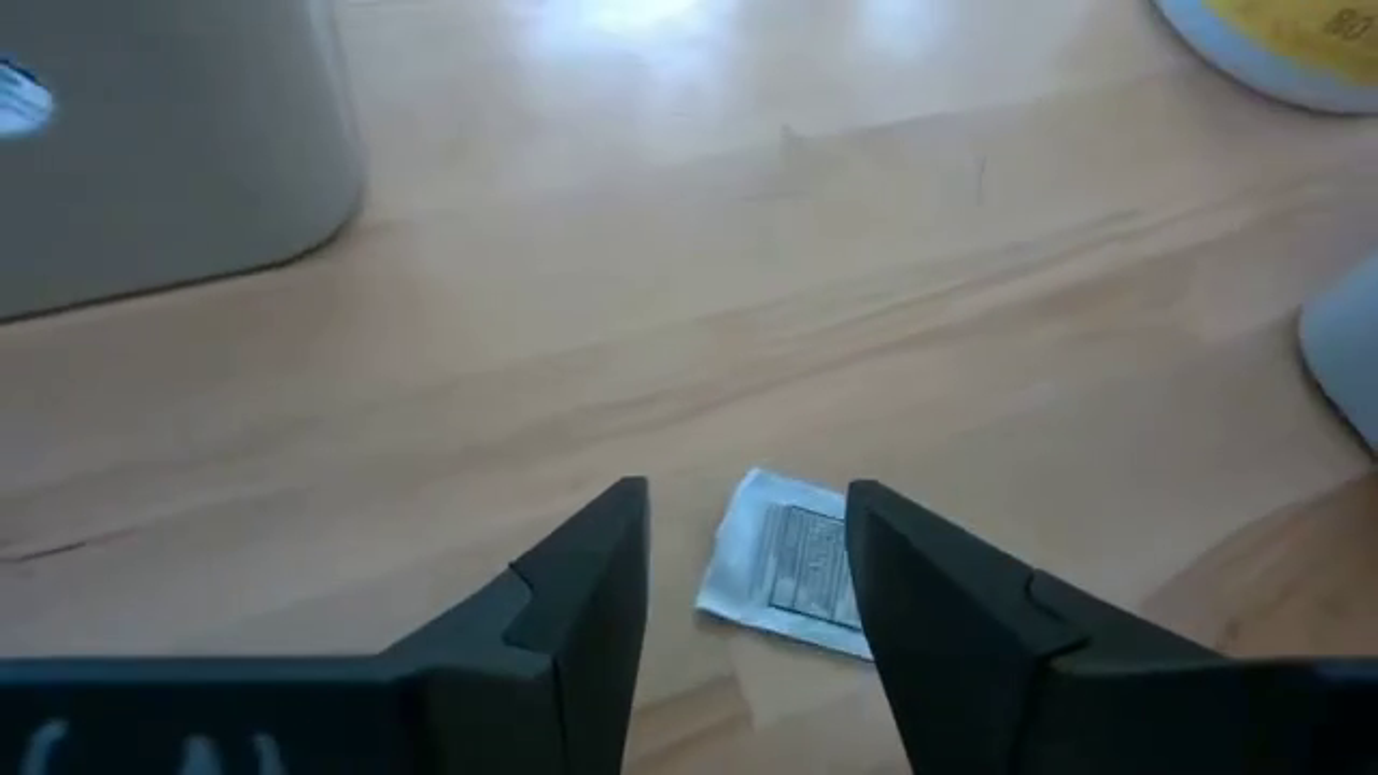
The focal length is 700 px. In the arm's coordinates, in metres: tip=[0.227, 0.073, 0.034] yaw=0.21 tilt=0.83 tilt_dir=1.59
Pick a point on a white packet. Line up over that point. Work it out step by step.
White packet: pixel (778, 580)
Going straight down, the gripper lands at: (707, 566)
Error right in the picture: about 0.015 m
Error up in the picture: about -0.002 m
Picture right, in the arm's axes = (cos(yaw), sin(yaw)) = (cos(0.21), sin(0.21)) = (0.978, 0.208)
Picture up, in the arm's axes = (-sin(yaw), cos(yaw)) = (-0.208, 0.978)
Move = error right * picture right + error up * picture up = 0.015 * (0.978, 0.208) + (-0.002) * (-0.208, 0.978) = (0.015, 0.001) m
Target = tip + move = (0.227, 0.073) + (0.015, 0.001) = (0.242, 0.074) m
Length of the move = sqrt(0.015^2 + 0.001^2) = 0.015 m
Lined up already (within 0.02 m)? 0.015 < 0.02, so yes
